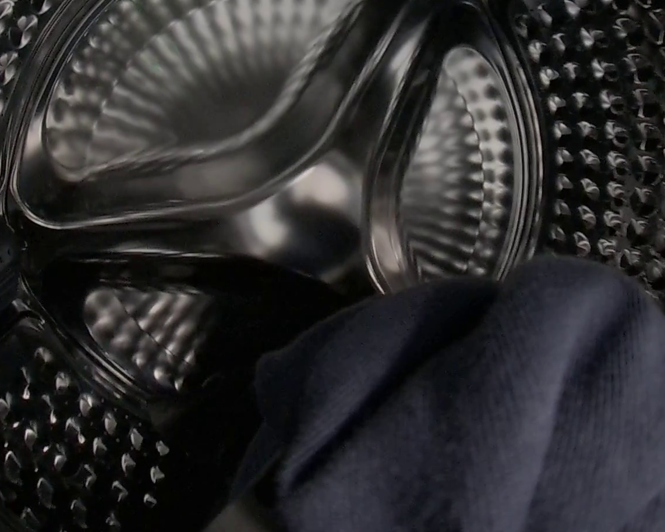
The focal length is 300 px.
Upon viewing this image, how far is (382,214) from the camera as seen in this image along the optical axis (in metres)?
0.215

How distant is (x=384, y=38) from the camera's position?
0.599 ft

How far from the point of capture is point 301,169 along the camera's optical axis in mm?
191

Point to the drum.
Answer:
[213,86]

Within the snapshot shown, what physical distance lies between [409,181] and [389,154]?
0.033 m

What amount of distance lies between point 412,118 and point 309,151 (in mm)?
85

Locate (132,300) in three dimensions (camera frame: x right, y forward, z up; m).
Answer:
(-0.170, 0.234, -0.031)

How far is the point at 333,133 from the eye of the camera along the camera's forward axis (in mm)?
188

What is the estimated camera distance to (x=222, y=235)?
200 mm

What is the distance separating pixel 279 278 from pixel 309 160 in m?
0.085

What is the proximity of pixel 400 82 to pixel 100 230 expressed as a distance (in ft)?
0.793

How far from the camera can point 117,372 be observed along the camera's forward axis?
245 mm

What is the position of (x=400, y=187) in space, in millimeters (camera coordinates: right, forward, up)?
(51, 219, 60)

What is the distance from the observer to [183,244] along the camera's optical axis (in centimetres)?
20.0

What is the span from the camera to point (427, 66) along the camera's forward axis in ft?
0.656
